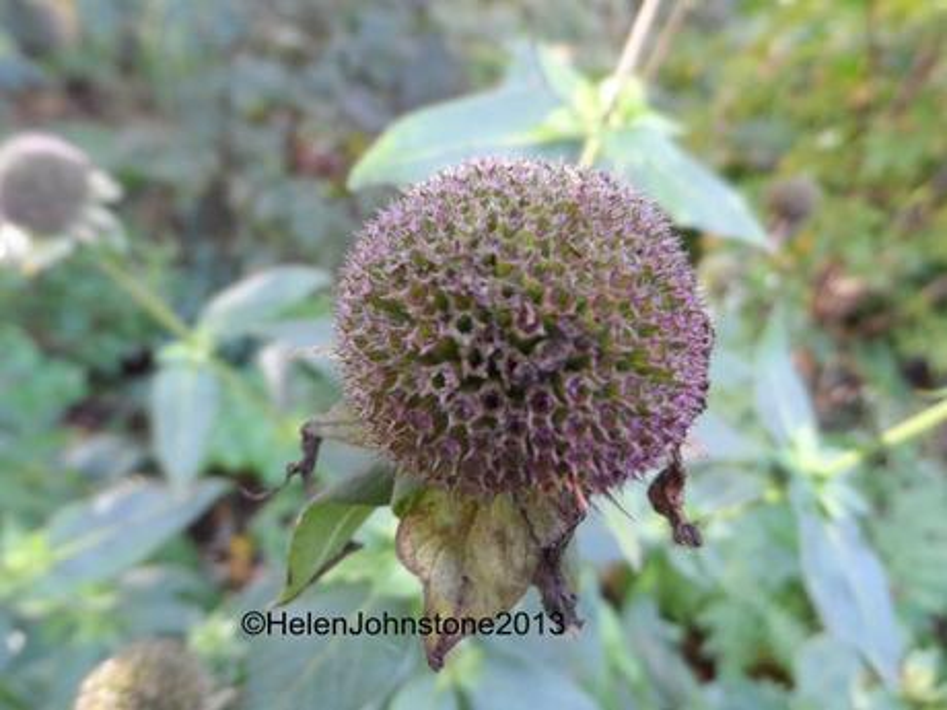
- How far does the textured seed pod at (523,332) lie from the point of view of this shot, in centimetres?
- Depth: 10.7cm.
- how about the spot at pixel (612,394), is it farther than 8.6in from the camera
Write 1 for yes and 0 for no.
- 0
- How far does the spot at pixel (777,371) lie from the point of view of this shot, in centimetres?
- Somewhere near 15.5cm.
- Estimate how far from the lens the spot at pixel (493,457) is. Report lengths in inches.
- Estimated at 4.2in.
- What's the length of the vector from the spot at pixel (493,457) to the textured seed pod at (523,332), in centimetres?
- Approximately 0.9cm.
